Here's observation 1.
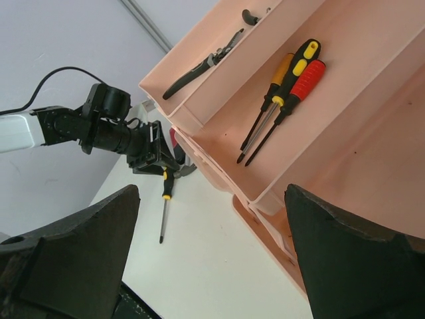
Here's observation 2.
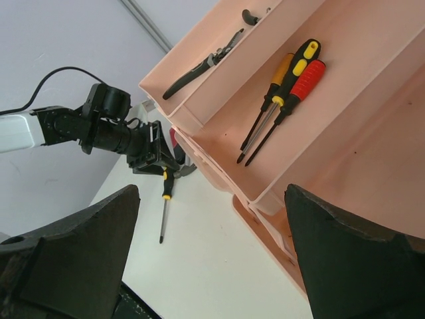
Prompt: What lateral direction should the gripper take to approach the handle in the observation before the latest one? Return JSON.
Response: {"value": "right"}

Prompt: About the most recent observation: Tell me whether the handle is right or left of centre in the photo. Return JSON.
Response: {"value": "right"}

